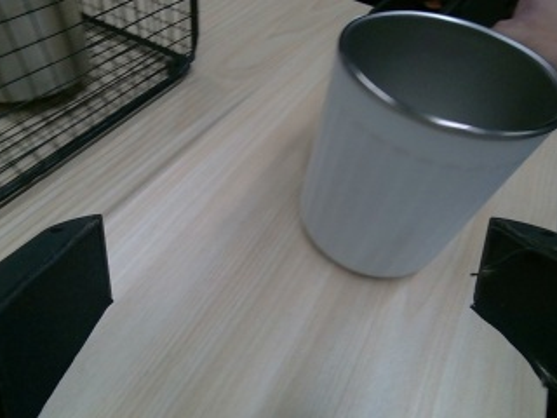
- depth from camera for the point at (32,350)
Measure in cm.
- 6.0 cm
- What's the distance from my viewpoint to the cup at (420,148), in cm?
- 13.5 cm
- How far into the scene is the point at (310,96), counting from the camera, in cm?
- 30.2 cm
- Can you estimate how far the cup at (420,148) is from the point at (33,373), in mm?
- 127 mm
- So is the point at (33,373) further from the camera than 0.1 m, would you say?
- No
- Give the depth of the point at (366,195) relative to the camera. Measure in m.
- 0.160 m
